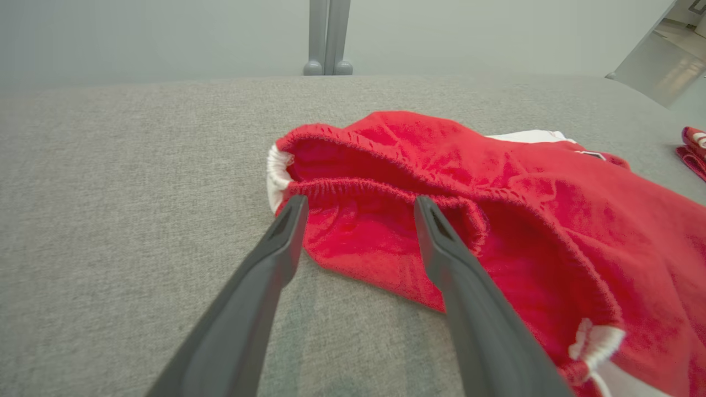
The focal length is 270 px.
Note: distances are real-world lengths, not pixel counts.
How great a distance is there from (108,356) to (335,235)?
10.8 centimetres

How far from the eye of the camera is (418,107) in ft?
0.856

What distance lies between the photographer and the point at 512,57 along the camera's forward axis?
2.312 ft

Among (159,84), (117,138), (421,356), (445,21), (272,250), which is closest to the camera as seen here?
(272,250)

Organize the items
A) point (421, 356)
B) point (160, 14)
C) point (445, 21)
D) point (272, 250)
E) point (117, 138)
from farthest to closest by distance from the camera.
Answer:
point (445, 21)
point (160, 14)
point (117, 138)
point (421, 356)
point (272, 250)

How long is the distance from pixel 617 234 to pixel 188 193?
0.230 m

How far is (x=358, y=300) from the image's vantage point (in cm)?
13.4

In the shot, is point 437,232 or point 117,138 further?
point 117,138

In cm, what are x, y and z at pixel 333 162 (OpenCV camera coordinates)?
(-1.0, -1.4, 13.5)

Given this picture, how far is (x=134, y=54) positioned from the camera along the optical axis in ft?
1.473

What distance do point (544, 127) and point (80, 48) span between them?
2.228 ft

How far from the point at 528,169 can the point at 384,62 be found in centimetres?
53.9

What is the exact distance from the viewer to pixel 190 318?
0.388 ft

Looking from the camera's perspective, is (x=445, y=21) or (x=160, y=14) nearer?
(x=160, y=14)

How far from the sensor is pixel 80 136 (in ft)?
0.588

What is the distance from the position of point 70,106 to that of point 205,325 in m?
0.257

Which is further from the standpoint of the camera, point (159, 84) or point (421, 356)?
point (159, 84)

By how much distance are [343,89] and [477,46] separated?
1.780 feet

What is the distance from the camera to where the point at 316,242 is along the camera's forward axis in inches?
5.44

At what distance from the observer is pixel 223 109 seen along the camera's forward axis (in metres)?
0.221

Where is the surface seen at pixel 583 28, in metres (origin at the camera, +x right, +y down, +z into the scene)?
(0.623, -0.434, 0.699)

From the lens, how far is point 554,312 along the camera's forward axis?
0.394 ft

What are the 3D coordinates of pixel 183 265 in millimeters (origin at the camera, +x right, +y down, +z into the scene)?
(-84, 38, 132)
